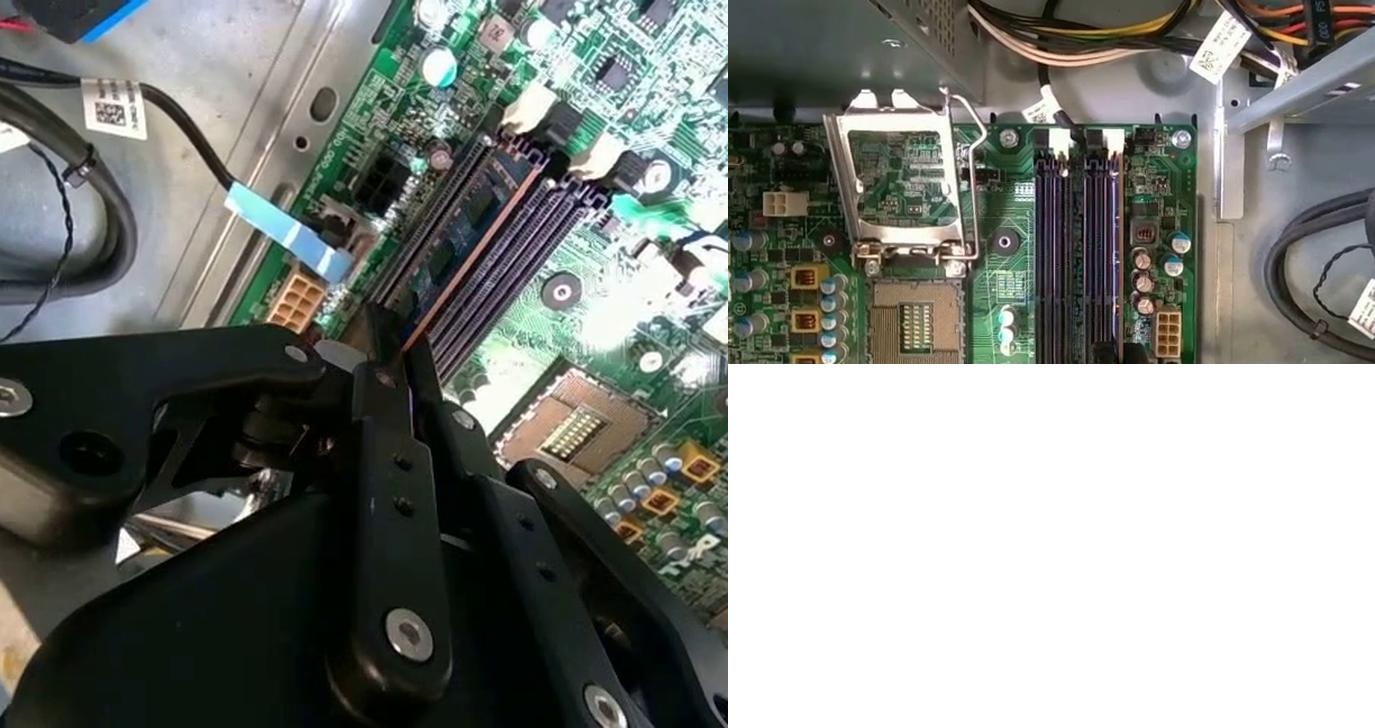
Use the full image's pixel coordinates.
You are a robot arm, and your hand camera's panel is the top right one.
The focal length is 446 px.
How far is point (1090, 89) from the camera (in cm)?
19.6
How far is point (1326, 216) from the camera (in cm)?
19.0
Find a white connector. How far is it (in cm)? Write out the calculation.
Pixel: (1167, 334)
Opposite edges: (1167, 307), (1167, 358)
Size in pixels = 358 - 307 = 51 px
Real size ≈ 2.1 cm
Depth = focal length * real size / size in pixels = 446 * 2.1 / 51 = 18.4 cm
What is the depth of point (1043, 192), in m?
0.183
